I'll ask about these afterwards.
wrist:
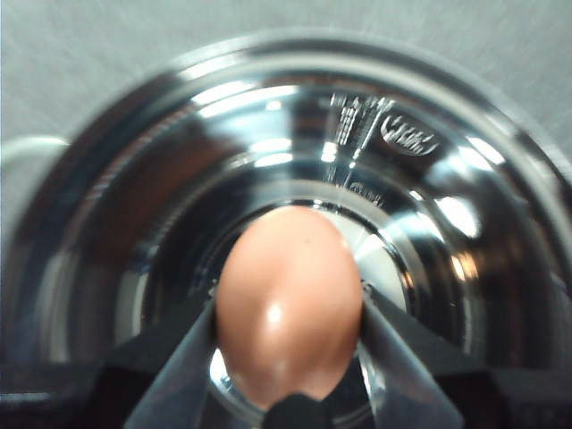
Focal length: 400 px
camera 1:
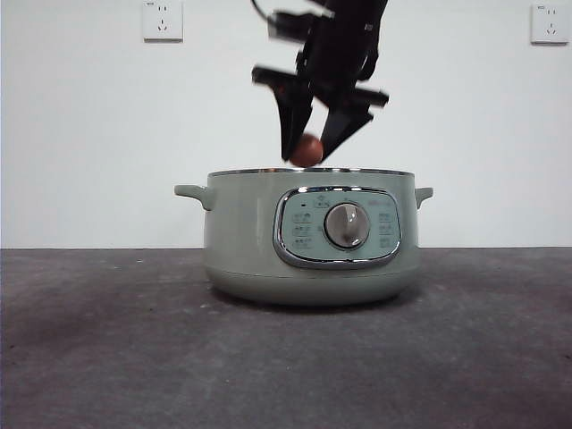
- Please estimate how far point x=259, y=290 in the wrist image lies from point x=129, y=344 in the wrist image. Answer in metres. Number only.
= 0.031
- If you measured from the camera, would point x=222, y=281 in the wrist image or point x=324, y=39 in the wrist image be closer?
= point x=222, y=281 in the wrist image
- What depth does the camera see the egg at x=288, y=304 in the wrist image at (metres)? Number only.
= 0.096
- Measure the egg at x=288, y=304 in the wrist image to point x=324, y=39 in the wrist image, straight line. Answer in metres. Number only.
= 0.127
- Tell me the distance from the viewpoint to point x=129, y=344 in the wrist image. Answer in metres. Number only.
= 0.088
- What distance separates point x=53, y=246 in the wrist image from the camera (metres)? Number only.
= 0.164
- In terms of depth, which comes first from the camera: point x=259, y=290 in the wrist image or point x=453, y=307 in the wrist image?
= point x=259, y=290 in the wrist image
